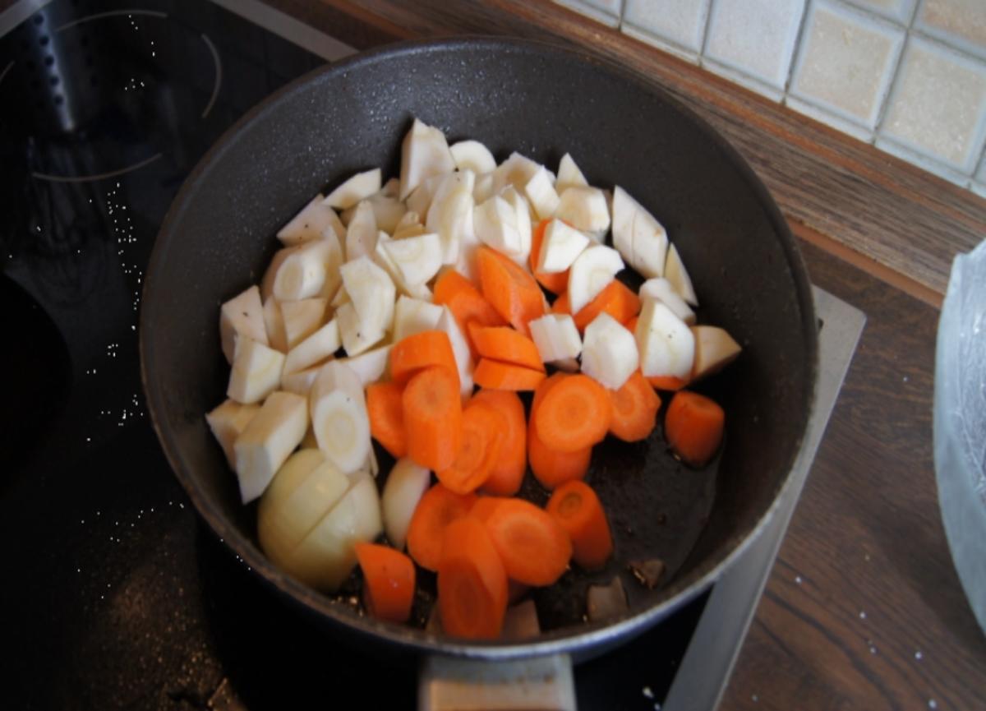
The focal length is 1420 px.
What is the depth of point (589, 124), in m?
0.69
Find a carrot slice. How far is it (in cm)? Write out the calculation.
Location: (470, 582)
Edges: (465, 517), (475, 638)
Size in pixels = √((475 - 465)² + (638 - 517)²) = 121 px
Physical size ≈ 4.8 cm
Distance from the camera = focal length · physical size / size in pixels = 1420 · 4.8 / 121 = 56.3 cm
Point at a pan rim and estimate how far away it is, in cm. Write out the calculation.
Location: (400, 632)
Edges: (237, 119), (676, 607)
Size in pixels = √((676 - 237)² + (607 - 119)²) = 656 px
Physical size ≈ 23.7 cm
Distance from the camera = focal length · physical size / size in pixels = 1420 · 23.7 / 656 = 51.3 cm
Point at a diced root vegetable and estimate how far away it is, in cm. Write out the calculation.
Location: (269, 442)
Edges: (241, 496), (295, 394)
Size in pixels = √((295 - 241)² + (496 - 394)²) = 115 px
Physical size ≈ 4.8 cm
Distance from the camera = focal length · physical size / size in pixels = 1420 · 4.8 / 115 = 59.3 cm
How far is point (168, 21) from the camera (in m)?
0.77
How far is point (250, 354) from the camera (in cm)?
62.2
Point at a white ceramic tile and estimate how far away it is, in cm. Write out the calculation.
Location: (923, 162)
Edges: (877, 140), (968, 182)
Size in pixels = √((968 - 877)² + (182 - 140)²) = 100 px
Physical size ≈ 4.7 cm
Distance from the camera = focal length · physical size / size in pixels = 1420 · 4.7 / 100 = 66.7 cm
